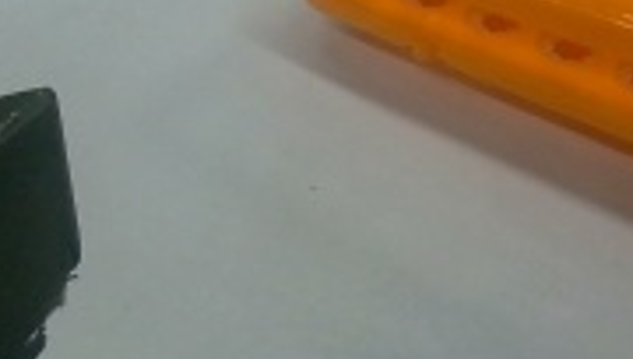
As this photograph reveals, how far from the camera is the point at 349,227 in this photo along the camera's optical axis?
0.628ft

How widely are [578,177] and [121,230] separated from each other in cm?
11.7

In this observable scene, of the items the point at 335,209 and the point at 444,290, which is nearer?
the point at 444,290

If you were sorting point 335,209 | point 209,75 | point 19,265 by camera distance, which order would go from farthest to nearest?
point 209,75 > point 335,209 > point 19,265

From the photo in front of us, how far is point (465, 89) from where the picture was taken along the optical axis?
21.8cm

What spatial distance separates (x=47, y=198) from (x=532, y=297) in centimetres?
11.9

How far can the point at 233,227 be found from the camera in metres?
0.196

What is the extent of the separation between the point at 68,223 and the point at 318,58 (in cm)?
15.8

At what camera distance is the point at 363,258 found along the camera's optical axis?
0.184 meters

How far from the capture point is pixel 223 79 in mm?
235

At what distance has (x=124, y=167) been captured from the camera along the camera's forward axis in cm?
21.6

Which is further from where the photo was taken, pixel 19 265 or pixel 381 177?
pixel 381 177

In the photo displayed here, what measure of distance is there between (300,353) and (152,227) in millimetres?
55

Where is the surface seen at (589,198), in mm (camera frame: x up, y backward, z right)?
(-5, -186, 68)

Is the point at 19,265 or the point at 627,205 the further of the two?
the point at 627,205

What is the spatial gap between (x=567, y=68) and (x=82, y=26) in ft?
0.536

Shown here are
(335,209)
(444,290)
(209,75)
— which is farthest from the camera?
(209,75)

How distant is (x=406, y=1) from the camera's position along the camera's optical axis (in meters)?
0.209

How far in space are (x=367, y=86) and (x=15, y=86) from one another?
111 millimetres

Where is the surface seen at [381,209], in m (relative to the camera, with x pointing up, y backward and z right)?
(-0.007, -0.193, 0.017)

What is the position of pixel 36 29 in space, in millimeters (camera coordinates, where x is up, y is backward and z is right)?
(51, -265, -94)

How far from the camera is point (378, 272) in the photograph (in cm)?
18.1

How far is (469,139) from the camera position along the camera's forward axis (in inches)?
8.06
